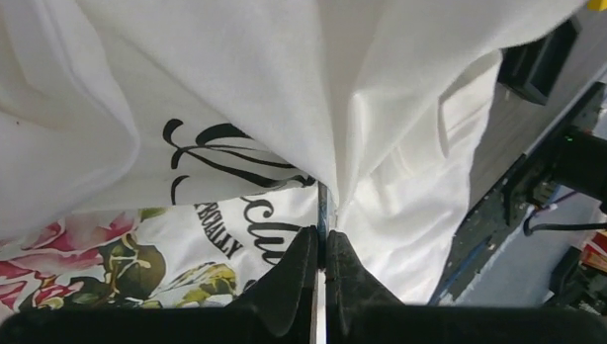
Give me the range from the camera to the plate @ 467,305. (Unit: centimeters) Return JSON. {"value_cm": null}
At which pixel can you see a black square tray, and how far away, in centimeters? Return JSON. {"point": null, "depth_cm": null}
How far from the camera would you say the fabric @ 233,60 is, in centimeters? Return JSON. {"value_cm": 13.2}
